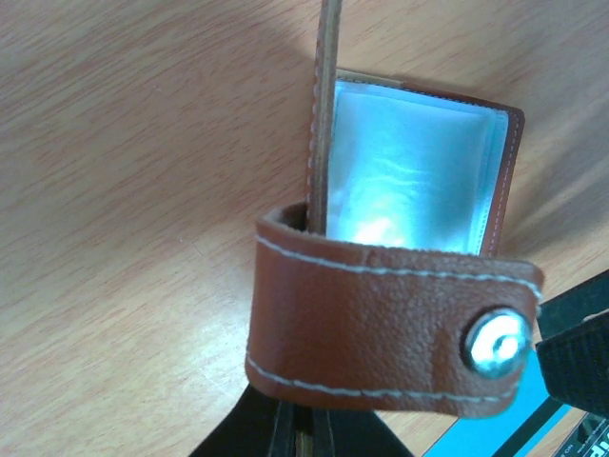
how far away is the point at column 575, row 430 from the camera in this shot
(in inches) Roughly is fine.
~8 in
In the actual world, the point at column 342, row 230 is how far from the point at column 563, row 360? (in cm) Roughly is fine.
~8 cm
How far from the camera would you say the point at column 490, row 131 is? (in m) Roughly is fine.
~0.14 m
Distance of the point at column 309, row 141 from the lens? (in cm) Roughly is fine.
~13 cm
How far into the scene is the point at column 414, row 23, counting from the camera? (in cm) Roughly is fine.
~13 cm
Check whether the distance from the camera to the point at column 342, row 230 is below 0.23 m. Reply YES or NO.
YES
